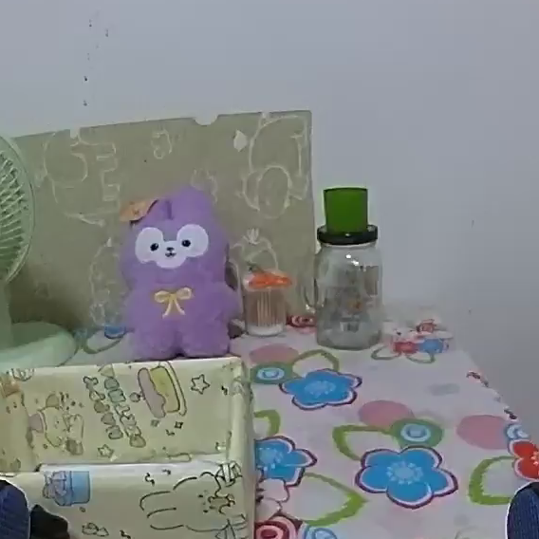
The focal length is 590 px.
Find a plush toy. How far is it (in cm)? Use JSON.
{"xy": [178, 306], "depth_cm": 67.8}
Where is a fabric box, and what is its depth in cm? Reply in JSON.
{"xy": [163, 502], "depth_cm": 30.2}
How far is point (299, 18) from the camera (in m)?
0.697
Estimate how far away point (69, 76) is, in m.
0.711
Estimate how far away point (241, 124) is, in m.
0.745
